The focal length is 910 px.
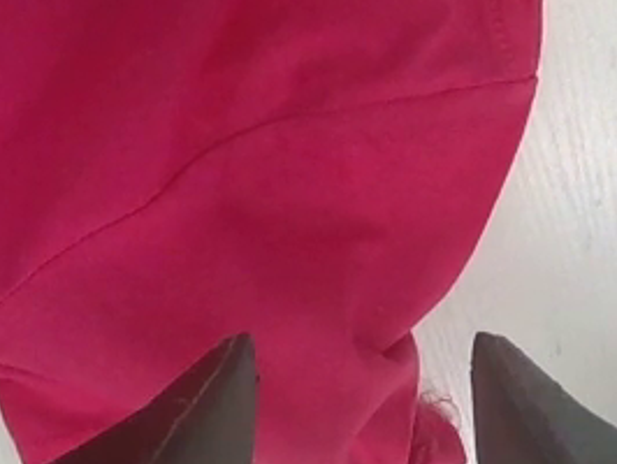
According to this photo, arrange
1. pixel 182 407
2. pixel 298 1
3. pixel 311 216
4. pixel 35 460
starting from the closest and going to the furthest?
1. pixel 182 407
2. pixel 298 1
3. pixel 311 216
4. pixel 35 460

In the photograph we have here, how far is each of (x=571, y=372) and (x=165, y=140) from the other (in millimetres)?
159

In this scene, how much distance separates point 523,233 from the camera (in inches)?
11.41

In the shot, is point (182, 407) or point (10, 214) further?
point (10, 214)

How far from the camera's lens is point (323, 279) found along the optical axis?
274mm

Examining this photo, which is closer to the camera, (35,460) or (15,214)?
(15,214)

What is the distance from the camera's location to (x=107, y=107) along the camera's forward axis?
0.845 ft

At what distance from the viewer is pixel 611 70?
0.892ft

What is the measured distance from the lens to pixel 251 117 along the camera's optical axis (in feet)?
0.873

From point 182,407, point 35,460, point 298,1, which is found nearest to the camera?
point 182,407

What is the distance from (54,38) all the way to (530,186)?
0.487 feet

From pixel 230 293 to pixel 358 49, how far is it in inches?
3.17

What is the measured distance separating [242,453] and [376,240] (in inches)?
5.83

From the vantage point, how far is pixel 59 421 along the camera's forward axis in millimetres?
301

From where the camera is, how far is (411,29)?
250mm

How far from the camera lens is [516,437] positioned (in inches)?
4.26

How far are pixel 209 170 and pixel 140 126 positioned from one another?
2.4 centimetres

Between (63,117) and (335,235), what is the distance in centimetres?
8.5

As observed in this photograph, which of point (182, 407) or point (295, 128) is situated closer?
point (182, 407)

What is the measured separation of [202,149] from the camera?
0.883 feet

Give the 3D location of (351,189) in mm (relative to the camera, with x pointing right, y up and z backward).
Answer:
(13, 13, -273)

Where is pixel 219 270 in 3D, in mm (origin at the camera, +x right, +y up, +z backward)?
(-26, -11, -272)

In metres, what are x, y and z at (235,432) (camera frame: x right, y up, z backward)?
(-0.010, -0.029, -0.129)
